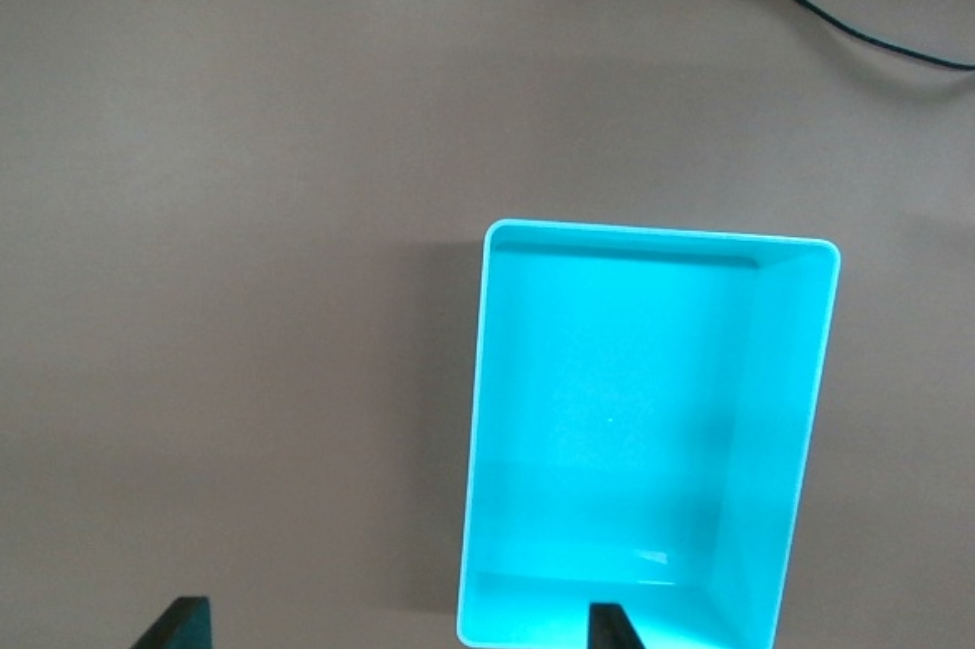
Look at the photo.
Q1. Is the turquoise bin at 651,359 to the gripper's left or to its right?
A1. right

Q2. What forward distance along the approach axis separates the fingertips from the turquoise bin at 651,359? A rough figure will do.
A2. roughly 39cm

